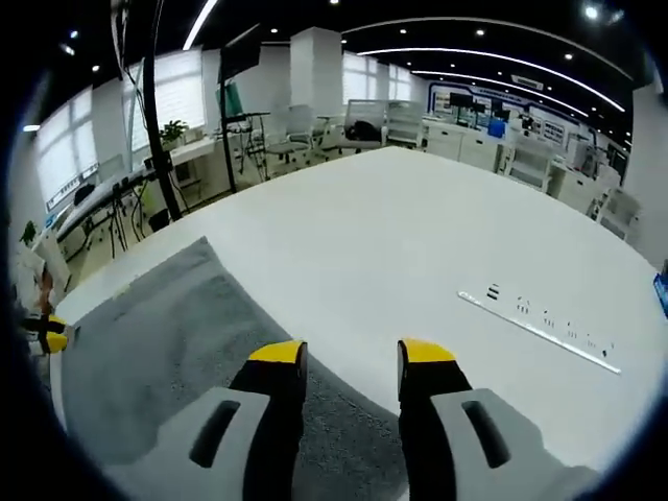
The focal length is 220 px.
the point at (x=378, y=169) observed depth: 0.545 metres
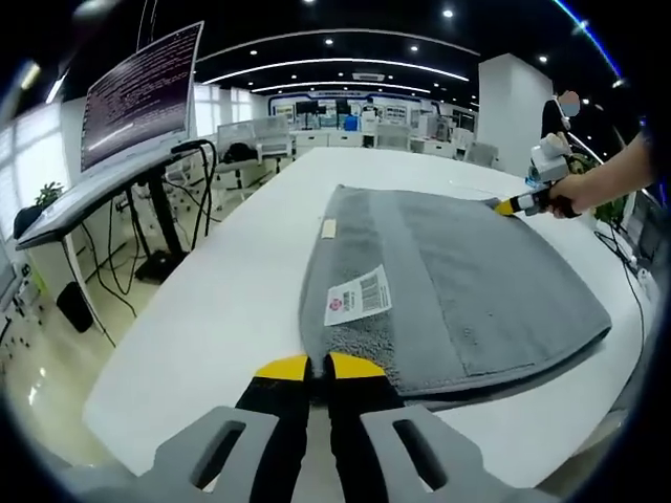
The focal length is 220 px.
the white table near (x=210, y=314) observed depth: 0.154 metres
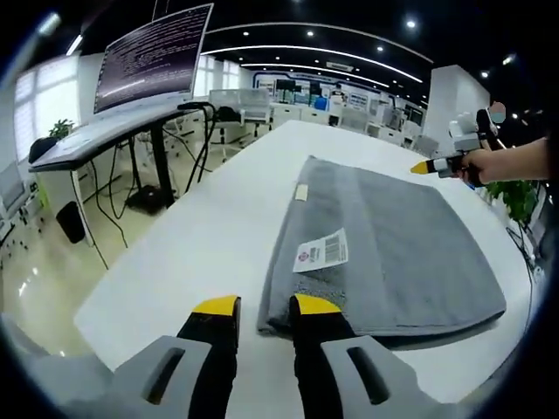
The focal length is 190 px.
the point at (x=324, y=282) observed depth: 0.144 metres
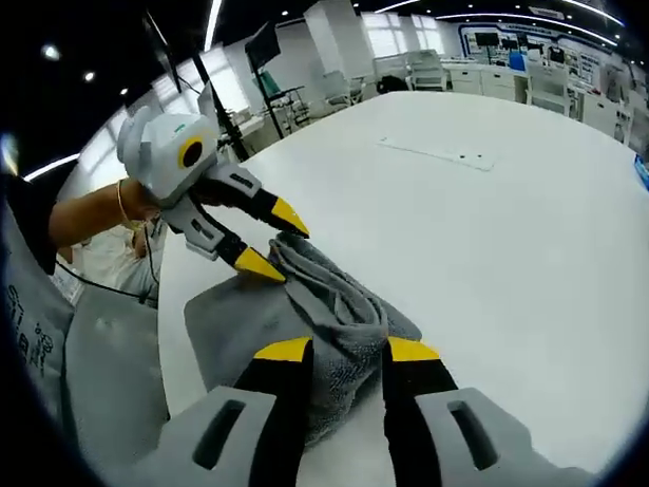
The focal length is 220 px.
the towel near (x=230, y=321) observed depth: 0.188 metres
